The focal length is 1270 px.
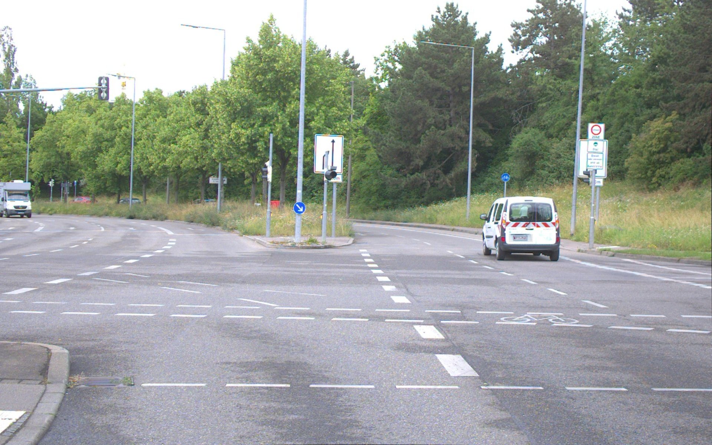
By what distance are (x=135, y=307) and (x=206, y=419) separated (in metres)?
9.18

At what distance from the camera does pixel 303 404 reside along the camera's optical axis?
944 centimetres

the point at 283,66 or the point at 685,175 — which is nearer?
the point at 283,66

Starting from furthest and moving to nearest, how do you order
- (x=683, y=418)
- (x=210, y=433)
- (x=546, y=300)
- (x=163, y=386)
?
(x=546, y=300) > (x=163, y=386) > (x=683, y=418) > (x=210, y=433)

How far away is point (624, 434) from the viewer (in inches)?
332

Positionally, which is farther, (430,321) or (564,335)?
(430,321)

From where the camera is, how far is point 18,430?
26.5 feet

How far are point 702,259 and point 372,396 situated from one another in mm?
27631

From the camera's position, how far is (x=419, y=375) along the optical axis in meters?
11.1

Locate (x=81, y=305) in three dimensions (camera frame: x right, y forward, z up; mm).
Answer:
(-3839, 17951, -1221)

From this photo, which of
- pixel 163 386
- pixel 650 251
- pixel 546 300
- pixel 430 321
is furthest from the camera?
pixel 650 251

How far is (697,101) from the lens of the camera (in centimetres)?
7185

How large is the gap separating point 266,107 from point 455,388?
51902 mm

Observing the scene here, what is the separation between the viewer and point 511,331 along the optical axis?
15.2 metres

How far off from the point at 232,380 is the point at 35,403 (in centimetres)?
192

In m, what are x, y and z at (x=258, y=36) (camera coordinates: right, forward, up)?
(-4.68, 62.66, 8.89)

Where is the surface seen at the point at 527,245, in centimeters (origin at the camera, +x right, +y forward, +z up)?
(477, 3493, -74)

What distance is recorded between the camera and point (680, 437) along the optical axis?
833 cm

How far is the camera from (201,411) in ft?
30.4

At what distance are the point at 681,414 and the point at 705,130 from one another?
63673 millimetres

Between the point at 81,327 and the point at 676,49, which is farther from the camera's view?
the point at 676,49

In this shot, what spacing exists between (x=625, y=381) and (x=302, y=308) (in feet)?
25.3

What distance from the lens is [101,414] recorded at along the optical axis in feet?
29.6
